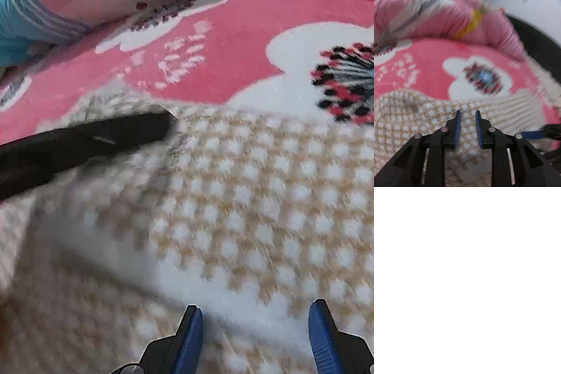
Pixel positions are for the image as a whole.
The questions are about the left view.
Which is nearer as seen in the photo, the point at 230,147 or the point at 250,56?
the point at 230,147

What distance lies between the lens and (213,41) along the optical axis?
33.6 cm

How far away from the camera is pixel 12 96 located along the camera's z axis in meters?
0.62

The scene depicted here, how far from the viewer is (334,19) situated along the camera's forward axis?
0.28 m

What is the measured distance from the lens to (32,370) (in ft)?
0.52

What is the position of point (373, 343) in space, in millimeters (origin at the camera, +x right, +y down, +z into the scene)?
(66, 56, 90)

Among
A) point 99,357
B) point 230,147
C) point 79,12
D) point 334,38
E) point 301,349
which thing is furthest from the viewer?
point 79,12

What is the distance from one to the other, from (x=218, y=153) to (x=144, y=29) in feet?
1.26

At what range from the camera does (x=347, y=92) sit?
0.675 ft

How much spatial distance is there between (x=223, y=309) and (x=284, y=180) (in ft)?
0.23

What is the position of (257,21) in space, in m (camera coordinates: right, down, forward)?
(0.071, -0.196, 0.329)

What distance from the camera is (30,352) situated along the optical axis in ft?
0.54

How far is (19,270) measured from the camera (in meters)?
0.21

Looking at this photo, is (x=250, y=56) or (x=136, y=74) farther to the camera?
(x=136, y=74)

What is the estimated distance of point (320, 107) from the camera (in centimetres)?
20.6

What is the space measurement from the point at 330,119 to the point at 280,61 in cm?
9.3

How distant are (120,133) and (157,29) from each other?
1.205ft
